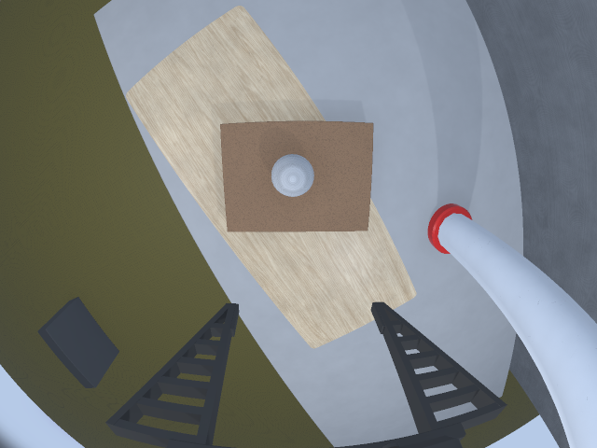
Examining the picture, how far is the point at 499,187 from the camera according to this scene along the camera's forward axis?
0.44m

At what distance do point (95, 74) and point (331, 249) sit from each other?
1.37 metres

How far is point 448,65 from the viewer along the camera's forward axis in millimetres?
370

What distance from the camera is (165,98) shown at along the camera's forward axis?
1.231 ft

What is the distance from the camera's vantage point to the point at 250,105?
1.272 feet

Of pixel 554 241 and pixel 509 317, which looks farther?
pixel 554 241

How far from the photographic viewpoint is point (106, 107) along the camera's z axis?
3.347ft

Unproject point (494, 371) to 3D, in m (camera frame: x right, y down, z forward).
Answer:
(0.618, 0.450, 0.632)

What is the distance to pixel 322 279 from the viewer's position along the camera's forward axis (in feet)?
1.60

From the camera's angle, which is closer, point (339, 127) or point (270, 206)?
point (339, 127)

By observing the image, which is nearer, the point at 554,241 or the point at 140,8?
the point at 140,8

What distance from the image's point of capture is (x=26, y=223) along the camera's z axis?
3.899 feet

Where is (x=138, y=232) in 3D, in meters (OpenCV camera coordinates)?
(-0.798, 0.045, 1.235)

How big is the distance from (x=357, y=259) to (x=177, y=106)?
39.2 cm

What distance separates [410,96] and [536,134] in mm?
327

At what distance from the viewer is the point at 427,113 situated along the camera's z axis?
39.8cm

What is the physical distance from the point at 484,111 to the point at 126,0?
2.164 ft
